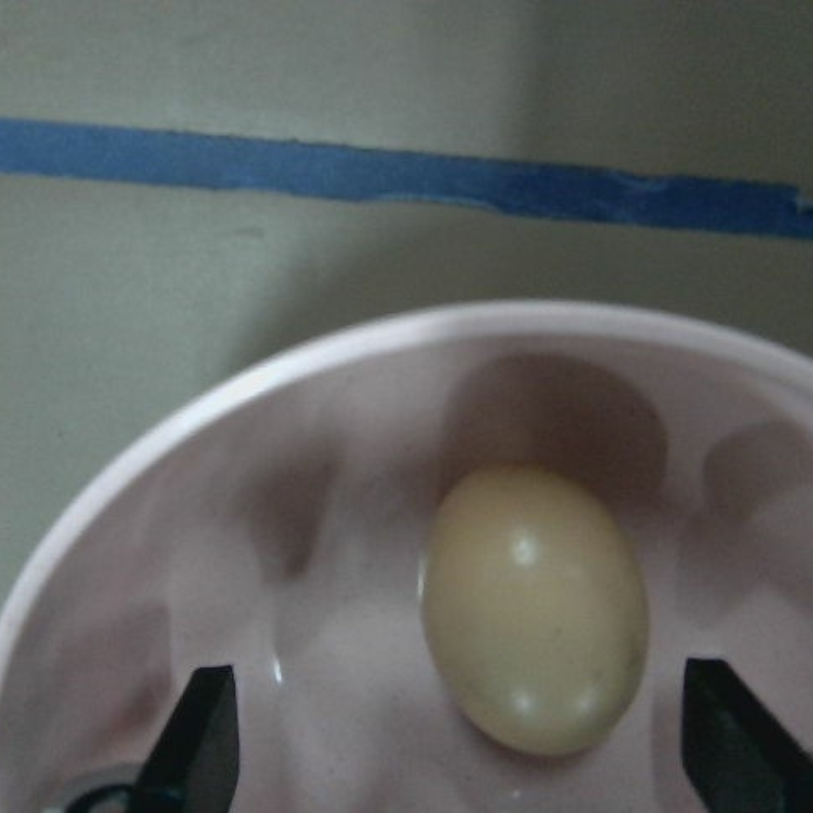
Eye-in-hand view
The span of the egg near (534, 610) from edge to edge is 42 millimeters.
